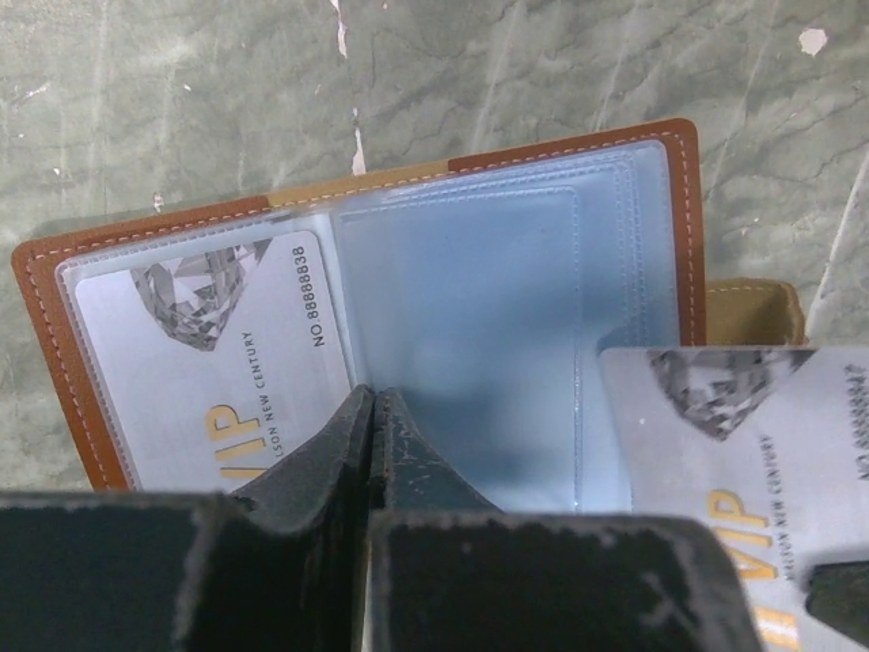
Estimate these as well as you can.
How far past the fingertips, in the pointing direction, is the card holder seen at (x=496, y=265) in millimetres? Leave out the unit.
19
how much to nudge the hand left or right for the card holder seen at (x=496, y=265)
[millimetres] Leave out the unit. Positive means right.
29
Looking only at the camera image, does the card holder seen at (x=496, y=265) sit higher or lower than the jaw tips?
higher
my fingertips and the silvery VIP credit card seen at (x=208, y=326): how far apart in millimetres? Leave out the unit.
45
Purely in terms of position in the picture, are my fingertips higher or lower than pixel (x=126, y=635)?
higher
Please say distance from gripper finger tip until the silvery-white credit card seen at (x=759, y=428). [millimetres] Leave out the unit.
85
